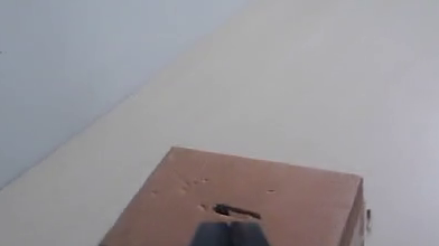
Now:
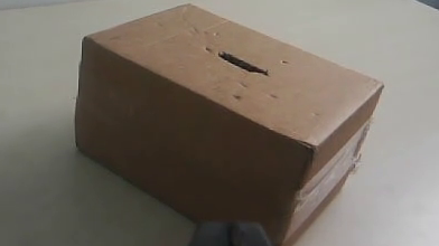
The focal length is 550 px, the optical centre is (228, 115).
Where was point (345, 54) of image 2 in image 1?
[328, 81]
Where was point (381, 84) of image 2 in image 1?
[359, 178]
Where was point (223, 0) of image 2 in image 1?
[201, 63]
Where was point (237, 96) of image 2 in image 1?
out of view
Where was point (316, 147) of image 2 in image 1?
out of view
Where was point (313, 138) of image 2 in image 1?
out of view
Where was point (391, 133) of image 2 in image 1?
[392, 167]
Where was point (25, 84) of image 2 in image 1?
out of view
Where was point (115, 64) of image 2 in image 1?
out of view
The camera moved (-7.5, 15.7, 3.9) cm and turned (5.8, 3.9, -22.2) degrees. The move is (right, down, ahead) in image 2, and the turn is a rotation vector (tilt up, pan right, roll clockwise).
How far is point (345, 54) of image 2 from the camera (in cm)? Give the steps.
Same point in image 1: (328, 81)
Lens distortion: small
Corrected for the turn = (328, 81) rotated by (-5.8, -3.9, 22.2) degrees = (286, 168)
Disparity in y = 168 - 54 = 114 px
Pixels from centre = 168 - 115 = 53 px
Depth = (focal length * move down - pixels from centre * move ahead) / disparity = (550 * 15.7 - 53 * 3.9) / 114 = (8635 - 206.7) / 114 = 8428.3 / 114 = 73.9 cm
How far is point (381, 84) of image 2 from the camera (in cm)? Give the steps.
Same point in image 1: (359, 178)
Lens distortion: small
Corrected for the turn = (359, 178) rotated by (-5.8, -3.9, 22.2) degrees = (279, 271)
Disparity in y = 271 - 84 = 187 px
Pixels from centre = 271 - 115 = 156 px
Depth = (focal length * move down - pixels from centre * move ahead) / disparity = (550 * 15.7 - 156 * 3.9) / 187 = (8635 - 608.4) / 187 = 8026.6 / 187 = 42.9 cm
